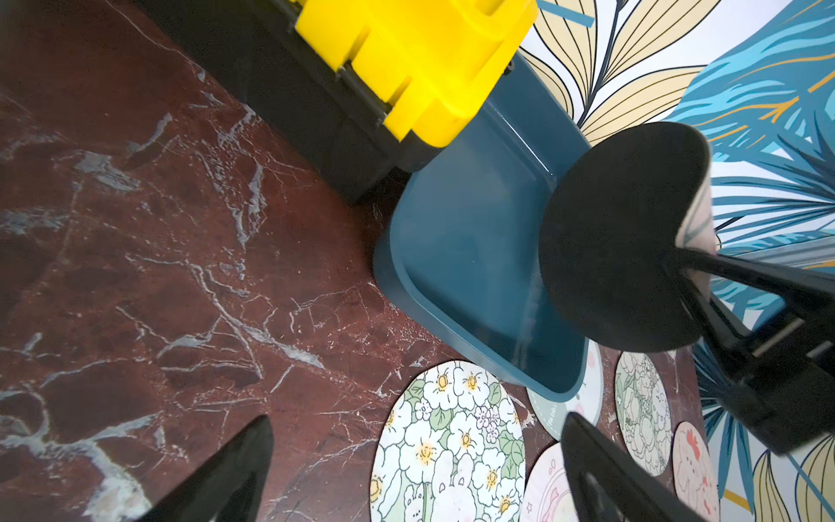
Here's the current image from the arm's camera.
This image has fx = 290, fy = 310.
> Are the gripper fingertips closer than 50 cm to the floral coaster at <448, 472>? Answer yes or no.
yes
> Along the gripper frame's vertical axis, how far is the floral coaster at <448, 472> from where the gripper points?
down: 19.5 cm
